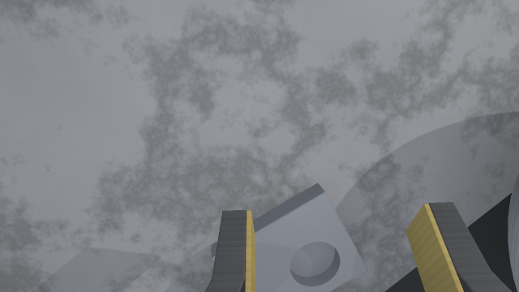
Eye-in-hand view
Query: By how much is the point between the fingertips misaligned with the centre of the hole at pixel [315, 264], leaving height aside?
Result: 0.039m
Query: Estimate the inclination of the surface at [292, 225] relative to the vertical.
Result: 90°
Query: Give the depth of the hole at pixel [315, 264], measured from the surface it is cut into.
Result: 0.008m
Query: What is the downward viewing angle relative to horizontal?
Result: 73°
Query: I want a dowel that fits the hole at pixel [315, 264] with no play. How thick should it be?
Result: 0.027m
